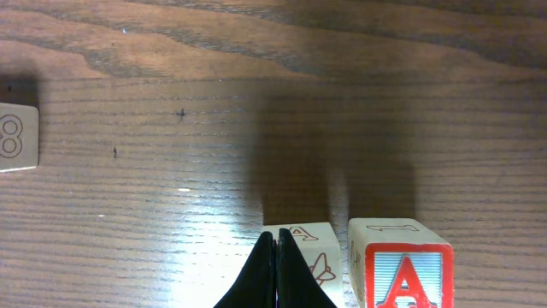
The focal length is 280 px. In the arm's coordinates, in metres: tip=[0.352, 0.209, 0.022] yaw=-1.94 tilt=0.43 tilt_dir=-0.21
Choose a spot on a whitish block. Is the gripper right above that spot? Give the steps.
Whitish block: at (314, 235)
Where the gripper would land: (276, 228)
Gap right in the image ≈ 0.015 m
Gap up in the image ≈ 0.002 m
Image right, in the arm's axes = (cos(yaw), sin(yaw)) = (cos(-1.94), sin(-1.94)) = (-0.361, -0.933)
Image up, in the arm's axes = (-sin(yaw), cos(yaw)) = (0.933, -0.361)
Move = gap right × image right + gap up × image up = 0.015 × (-0.361, -0.933) + 0.002 × (0.933, -0.361) = (-0.004, -0.015) m
Target = tip + move = (0.352, 0.209) + (-0.004, -0.015) = (0.348, 0.194) m
Distance to move = √((-0.004)² + (-0.015)²) = 0.016 m
Lined up (within 0.02 m)? 0.016 < 0.02, so yes
